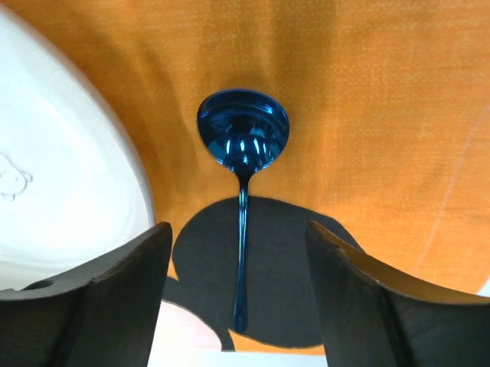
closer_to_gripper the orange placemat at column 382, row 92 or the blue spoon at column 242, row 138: the blue spoon
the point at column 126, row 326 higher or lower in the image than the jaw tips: lower
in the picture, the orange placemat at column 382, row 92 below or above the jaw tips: above
